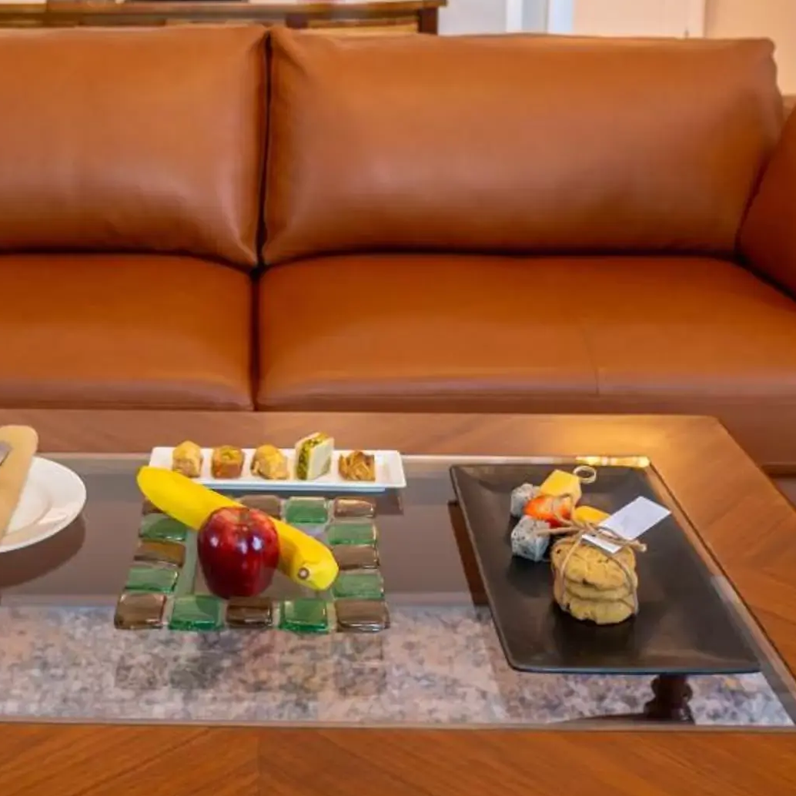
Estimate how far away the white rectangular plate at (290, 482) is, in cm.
189.2
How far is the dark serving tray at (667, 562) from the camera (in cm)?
156.2
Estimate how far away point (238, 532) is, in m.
1.73
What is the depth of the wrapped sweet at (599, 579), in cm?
155.6
